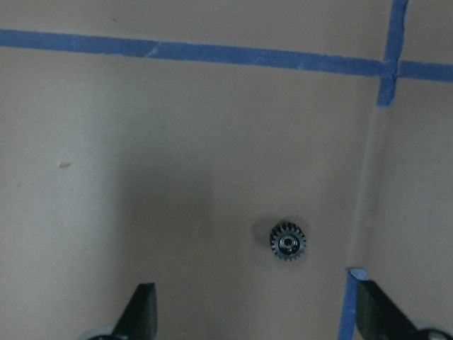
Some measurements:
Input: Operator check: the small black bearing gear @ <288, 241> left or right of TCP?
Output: Right.
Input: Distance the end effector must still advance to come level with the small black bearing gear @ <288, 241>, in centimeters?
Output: Approx. 4.6 centimetres.
